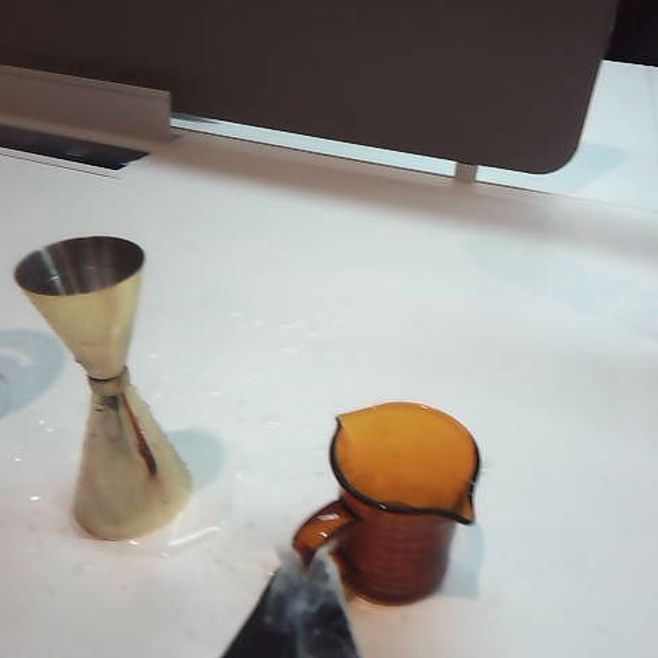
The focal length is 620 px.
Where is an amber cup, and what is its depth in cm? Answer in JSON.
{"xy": [403, 459], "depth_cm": 25.4}
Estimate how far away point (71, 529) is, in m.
0.276
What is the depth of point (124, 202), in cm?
55.3
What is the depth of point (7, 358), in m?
0.369
